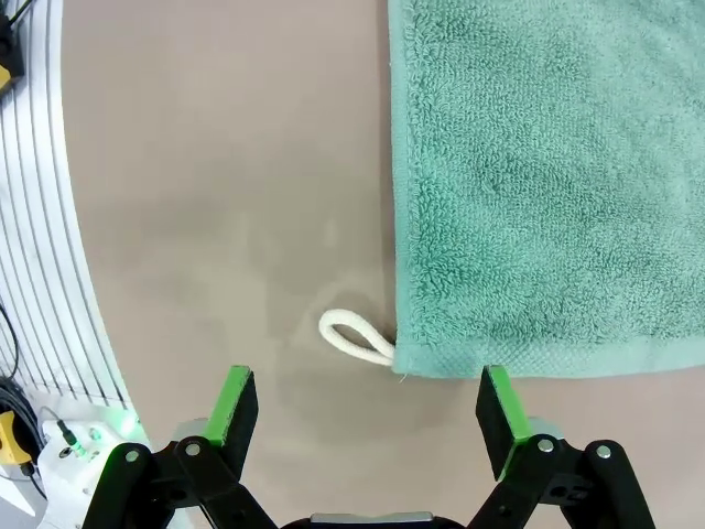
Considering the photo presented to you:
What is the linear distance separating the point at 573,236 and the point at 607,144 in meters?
0.037

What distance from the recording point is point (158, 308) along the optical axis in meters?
0.164

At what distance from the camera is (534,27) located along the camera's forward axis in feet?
0.350

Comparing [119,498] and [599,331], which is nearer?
[119,498]

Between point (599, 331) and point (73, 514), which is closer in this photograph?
point (599, 331)

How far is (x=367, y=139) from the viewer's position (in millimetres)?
130

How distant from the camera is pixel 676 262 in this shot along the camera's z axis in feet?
0.421

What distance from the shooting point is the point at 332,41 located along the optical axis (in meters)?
0.119

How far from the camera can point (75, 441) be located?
35.1 centimetres

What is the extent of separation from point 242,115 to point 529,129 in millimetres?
100

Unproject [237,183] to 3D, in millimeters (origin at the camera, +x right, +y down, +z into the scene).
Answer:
(-43, -33, 140)

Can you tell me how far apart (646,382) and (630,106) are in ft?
0.412

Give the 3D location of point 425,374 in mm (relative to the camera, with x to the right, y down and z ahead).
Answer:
(29, 41, 156)

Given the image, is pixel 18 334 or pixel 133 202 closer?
pixel 133 202

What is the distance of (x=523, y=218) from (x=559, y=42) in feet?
0.214

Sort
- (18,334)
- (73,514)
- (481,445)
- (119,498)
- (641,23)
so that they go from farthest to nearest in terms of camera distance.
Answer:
1. (18,334)
2. (73,514)
3. (481,445)
4. (641,23)
5. (119,498)

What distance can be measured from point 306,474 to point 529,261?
0.151m

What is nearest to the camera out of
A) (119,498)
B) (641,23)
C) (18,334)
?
(119,498)

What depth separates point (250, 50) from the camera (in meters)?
0.122

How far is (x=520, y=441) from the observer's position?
9.4 centimetres

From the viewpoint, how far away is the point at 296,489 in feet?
0.643

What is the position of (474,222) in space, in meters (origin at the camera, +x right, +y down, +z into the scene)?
(0.041, -0.017, 0.133)

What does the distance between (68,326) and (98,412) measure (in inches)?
4.21
